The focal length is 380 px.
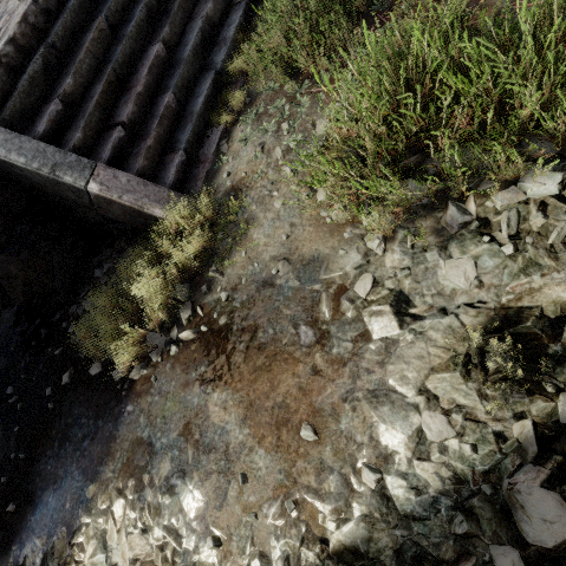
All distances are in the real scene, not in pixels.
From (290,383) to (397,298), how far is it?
0.88 m

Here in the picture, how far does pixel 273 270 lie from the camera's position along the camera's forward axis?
2.94m

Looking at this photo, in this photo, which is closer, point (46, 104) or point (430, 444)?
point (430, 444)

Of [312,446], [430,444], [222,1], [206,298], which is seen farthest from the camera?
[222,1]

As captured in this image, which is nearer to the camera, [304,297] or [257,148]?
[304,297]

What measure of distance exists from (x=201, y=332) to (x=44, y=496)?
204 cm

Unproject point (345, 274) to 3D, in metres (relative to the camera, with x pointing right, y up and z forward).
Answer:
(0.43, 0.04, 2.65)

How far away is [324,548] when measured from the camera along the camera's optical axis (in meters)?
1.91

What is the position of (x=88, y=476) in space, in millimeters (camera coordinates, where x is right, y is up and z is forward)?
(-1620, -1617, 2966)

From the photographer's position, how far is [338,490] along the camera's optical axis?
2.02 metres

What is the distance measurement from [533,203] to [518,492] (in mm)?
1555

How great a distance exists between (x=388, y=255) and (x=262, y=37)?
311cm

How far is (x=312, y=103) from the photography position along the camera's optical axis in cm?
370

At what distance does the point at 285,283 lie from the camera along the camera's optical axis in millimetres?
2877

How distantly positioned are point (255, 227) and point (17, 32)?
10.4 feet

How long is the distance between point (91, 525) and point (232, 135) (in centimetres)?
382

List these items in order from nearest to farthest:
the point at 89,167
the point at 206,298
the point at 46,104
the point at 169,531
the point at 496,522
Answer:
the point at 496,522, the point at 169,531, the point at 206,298, the point at 89,167, the point at 46,104

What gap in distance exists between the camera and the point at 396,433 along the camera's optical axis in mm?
2017

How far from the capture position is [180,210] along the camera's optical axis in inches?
134

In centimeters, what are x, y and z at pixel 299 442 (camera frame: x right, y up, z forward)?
(10, -99, 225)

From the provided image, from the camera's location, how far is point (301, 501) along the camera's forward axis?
2080mm

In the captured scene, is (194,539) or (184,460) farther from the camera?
(184,460)

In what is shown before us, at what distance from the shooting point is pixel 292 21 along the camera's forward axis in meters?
3.80
